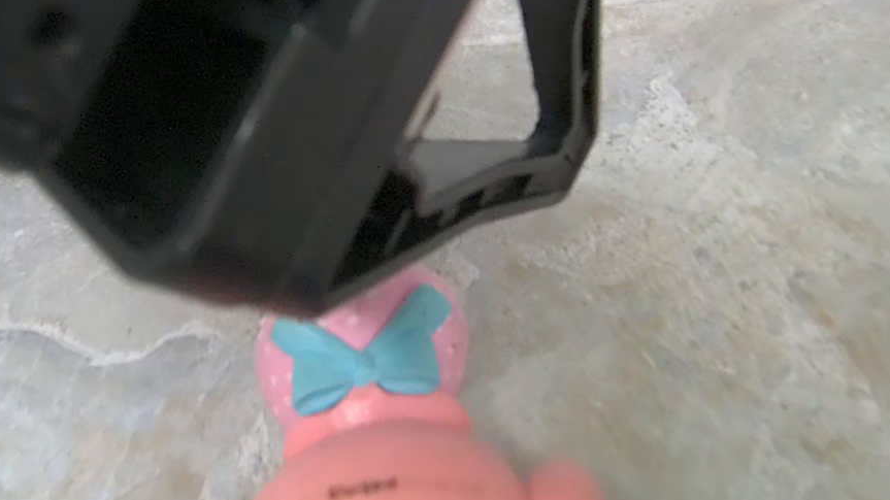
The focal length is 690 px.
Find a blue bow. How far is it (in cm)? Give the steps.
Position in the image: (336, 368)
Edges: (292, 372), (434, 337)
Size in the image = √((434 - 292)² + (372 - 337)²) = 146 px
True size ≈ 2.3 cm
Distance = focal length × true size / size in the image = 690 × 2.3 / 146 = 10.9 cm
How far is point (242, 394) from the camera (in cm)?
13.8
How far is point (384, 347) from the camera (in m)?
0.107
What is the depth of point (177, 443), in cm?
13.2
